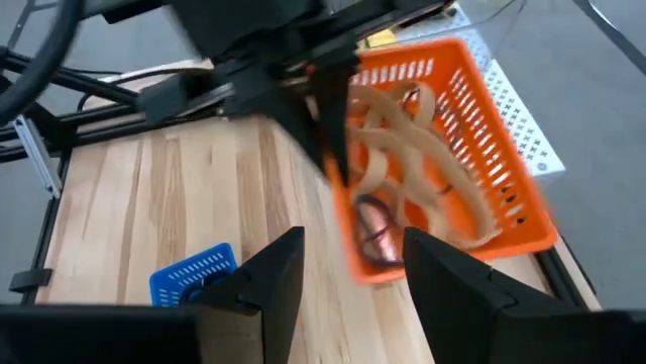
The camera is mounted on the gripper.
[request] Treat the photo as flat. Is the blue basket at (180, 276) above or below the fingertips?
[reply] In the photo, the blue basket at (180, 276) is below the fingertips.
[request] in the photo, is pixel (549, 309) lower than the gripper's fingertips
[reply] Yes.
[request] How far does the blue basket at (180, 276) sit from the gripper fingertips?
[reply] The distance from the fingertips to the blue basket at (180, 276) is 41.0 centimetres.
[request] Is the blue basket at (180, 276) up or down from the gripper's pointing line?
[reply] To aim directly at the blue basket at (180, 276), the end effector must shift, in its own frame, down.
